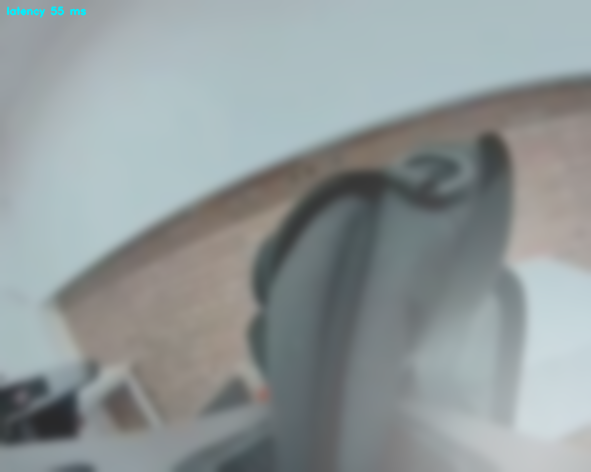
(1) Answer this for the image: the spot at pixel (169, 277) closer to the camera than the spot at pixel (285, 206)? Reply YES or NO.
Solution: NO
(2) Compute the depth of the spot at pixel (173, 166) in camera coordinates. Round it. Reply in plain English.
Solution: The spot at pixel (173, 166) has a depth from the camera of 43in.
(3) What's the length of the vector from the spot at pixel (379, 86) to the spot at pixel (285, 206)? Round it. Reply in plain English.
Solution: The distance from the spot at pixel (379, 86) to the spot at pixel (285, 206) is 22in.
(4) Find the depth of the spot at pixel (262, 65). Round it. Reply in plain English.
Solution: The spot at pixel (262, 65) sits 36in from the camera.
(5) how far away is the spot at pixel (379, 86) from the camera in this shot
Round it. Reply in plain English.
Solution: The camera sees the spot at pixel (379, 86) at a depth of 32in.
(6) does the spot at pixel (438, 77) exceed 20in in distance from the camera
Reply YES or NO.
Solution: YES
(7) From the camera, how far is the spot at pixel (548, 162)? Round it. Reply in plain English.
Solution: The z-distance from the camera to the spot at pixel (548, 162) is 29in.
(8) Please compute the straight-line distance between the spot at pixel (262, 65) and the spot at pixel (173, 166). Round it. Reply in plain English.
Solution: Measured in 3D, the distance from the spot at pixel (262, 65) to the spot at pixel (173, 166) is 21in.
